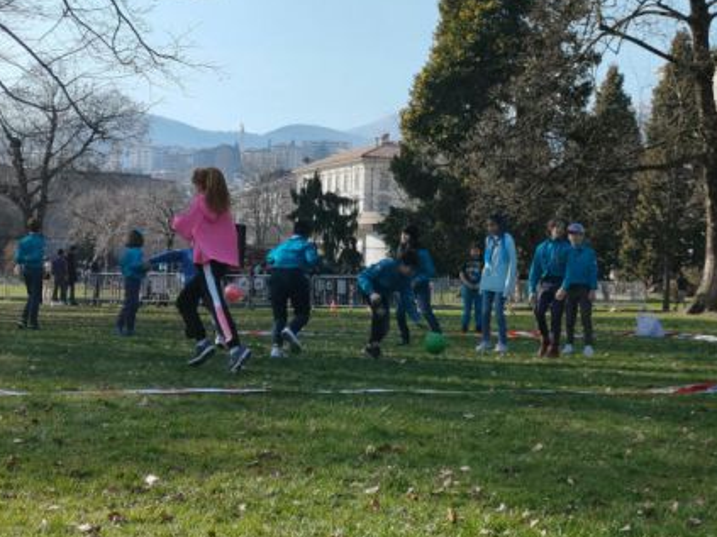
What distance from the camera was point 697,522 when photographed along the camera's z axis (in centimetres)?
546

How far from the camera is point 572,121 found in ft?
103

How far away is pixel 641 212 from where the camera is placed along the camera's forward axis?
56146 mm

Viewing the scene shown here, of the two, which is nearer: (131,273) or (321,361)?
(321,361)

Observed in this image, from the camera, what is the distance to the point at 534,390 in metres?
10.4

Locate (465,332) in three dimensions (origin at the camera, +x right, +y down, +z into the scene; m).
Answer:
(2.01, 1.21, 19.44)

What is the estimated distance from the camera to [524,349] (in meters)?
15.6

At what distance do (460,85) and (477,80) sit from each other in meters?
0.81

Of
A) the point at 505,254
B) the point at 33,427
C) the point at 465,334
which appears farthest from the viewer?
the point at 465,334

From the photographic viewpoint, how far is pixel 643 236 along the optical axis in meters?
57.6

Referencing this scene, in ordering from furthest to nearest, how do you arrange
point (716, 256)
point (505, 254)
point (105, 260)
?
point (105, 260)
point (716, 256)
point (505, 254)

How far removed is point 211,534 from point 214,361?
8.08 m

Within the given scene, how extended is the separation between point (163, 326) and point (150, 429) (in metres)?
13.2

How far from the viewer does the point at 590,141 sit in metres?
30.6

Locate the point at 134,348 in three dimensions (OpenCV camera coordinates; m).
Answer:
(-3.24, 1.15, 15.06)

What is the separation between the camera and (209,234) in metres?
11.7

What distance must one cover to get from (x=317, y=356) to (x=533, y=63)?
18.2 m

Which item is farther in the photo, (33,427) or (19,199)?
(19,199)

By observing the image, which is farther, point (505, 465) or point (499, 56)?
point (499, 56)

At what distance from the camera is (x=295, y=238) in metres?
13.0

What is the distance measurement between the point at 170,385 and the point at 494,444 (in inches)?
169

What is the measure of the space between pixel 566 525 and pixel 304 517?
136cm

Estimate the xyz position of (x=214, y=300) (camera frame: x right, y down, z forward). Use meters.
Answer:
(-1.61, 0.36, 11.61)
